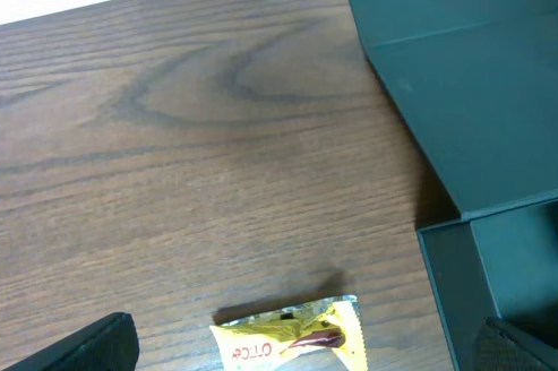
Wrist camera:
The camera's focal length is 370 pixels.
(1) Quick one: lateral offset from the jaws to the yellow packet @ (263, 339)? Answer in a sentence.
Solution: It comes to 26 mm to the left.
(2) Relative to my gripper, is the lid on the left or the right? Tell me briefly.
Solution: Right for the lid.
(3) How far does the hand have to reach forward to get level with the yellow packet @ (263, 339)? Tell me briefly.
Solution: About 114 mm, forward only.
